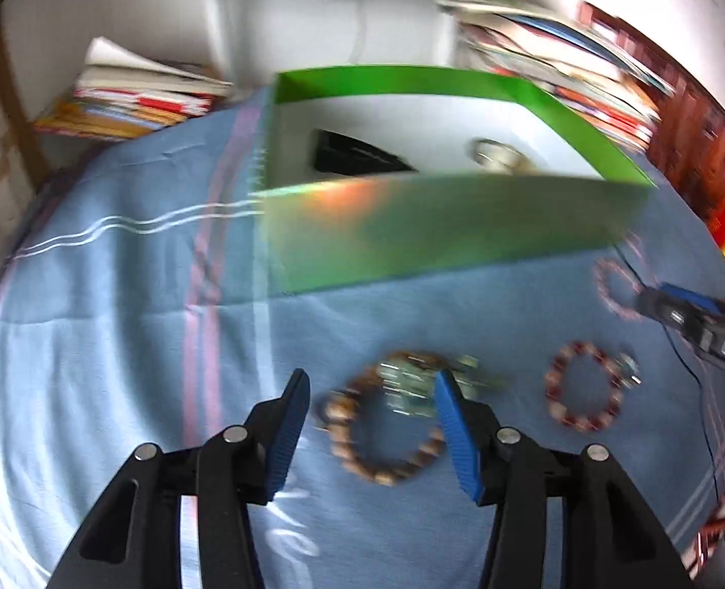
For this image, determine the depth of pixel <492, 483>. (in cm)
6.1
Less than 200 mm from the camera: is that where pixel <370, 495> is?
yes
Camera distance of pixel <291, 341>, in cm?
16.3
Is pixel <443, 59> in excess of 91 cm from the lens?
no
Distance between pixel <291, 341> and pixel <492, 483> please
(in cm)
12.5
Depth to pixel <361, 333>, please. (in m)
0.166
